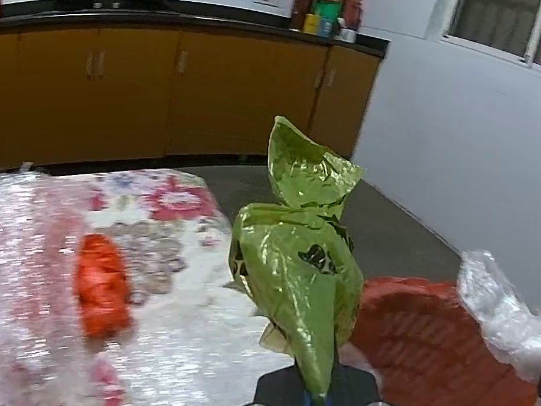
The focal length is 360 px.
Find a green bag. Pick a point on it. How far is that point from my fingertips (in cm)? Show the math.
Where the fingertips would meet: pixel (314, 348), depth ≈ 13.1 cm
Green bag: pixel (292, 260), depth ≈ 11.1 cm
Forward = object depth - fingertip depth = 11.1 - 13.1 = -2.0 cm
Right of the fingertips ≈ -0.7 cm
Down from the fingertips ≈ -3.3 cm
Distance = sqrt(forward^2 + right^2 + down^2) = sqrt((-2.0)^2 + (-0.7)^2 + (-3.3)^2) = 3.9 cm
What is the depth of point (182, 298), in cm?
33.0
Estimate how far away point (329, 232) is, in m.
0.120
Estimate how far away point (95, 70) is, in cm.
122.6
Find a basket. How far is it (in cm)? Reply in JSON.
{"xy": [436, 367], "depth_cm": 48.2}
